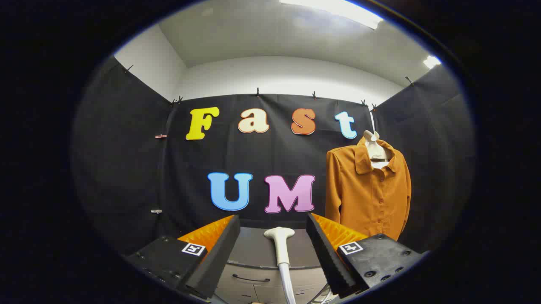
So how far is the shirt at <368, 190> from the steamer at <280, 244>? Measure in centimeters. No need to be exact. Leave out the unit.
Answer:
40
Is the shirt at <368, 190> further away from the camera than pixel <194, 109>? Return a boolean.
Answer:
False
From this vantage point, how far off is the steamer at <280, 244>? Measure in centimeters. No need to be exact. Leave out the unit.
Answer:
36
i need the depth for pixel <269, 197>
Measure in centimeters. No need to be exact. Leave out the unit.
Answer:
96
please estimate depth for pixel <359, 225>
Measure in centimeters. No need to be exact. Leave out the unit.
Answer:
38
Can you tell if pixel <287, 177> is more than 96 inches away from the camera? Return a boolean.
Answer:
False
